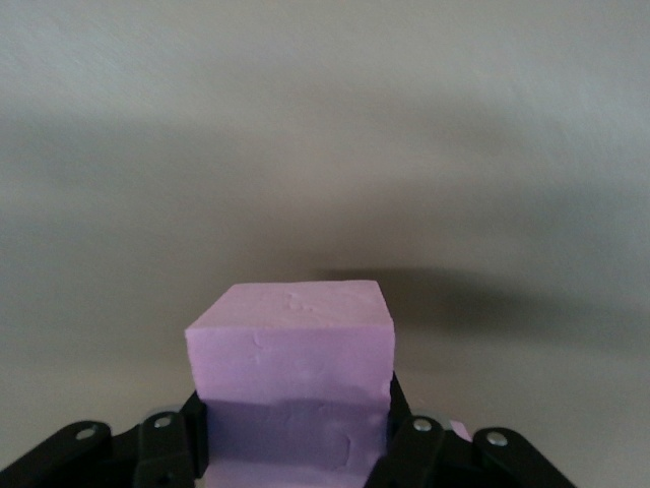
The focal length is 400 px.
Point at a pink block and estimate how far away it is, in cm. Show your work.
Position in the image: (291, 358)
Edges: (196, 385), (389, 383)
Span in pixels = √((389 - 196)² + (385 - 383)²) = 193 px
True span ≈ 5.8 cm
Depth = focal length · true span / span in pixels = 400 · 5.8 / 193 = 12.0 cm
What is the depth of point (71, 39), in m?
0.195
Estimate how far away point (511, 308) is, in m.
0.238
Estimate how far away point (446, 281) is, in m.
0.232
